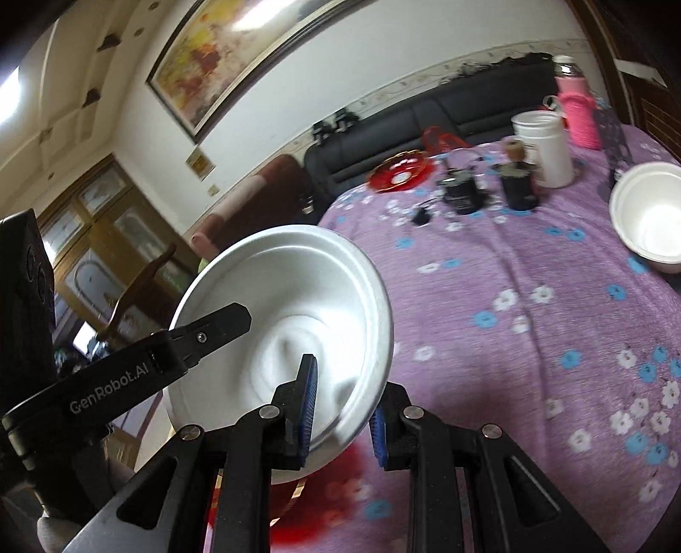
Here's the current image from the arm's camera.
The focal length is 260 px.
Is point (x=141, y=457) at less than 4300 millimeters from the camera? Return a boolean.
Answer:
true
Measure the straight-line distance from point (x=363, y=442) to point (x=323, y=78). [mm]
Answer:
1852
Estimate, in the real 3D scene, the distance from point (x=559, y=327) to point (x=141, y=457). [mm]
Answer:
3290
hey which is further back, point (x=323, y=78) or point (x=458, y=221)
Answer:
point (x=323, y=78)
